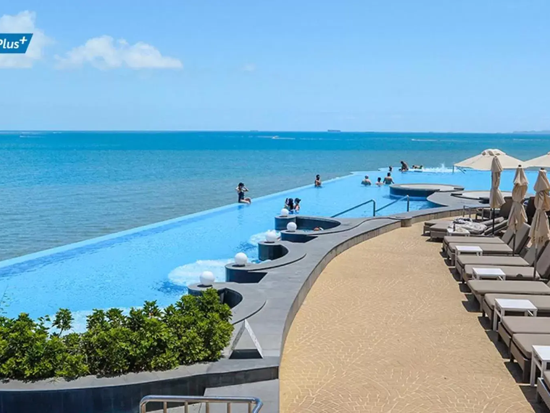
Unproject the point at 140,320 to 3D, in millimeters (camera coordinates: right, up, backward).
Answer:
(-1551, -1315, -6826)

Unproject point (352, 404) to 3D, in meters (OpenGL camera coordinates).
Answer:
(0.78, -1.98, -5.89)

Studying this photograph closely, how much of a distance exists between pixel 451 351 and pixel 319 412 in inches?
93.6

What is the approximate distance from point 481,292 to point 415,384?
288cm

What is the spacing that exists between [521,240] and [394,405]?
705 centimetres

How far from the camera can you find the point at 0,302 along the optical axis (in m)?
12.2

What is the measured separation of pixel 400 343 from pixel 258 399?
11.5ft

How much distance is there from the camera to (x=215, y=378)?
6117mm

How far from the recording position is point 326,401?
19.6 feet

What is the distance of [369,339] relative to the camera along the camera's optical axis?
771 centimetres

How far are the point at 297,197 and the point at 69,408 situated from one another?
24.8 m

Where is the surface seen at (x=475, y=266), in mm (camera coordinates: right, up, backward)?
(3524, -1060, -10298)

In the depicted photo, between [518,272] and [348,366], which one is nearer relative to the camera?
[348,366]

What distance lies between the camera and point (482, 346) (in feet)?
24.6

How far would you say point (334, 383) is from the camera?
21.0 ft

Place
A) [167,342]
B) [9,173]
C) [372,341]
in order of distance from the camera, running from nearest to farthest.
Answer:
[167,342], [372,341], [9,173]

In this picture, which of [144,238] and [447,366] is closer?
[447,366]

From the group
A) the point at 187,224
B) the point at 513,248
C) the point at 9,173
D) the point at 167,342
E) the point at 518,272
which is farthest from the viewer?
the point at 9,173

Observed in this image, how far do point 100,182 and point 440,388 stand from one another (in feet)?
139

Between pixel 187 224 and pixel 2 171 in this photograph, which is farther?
pixel 2 171

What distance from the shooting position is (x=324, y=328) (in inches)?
324

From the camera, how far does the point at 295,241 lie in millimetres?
15390

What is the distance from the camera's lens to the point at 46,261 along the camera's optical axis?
52.3 feet
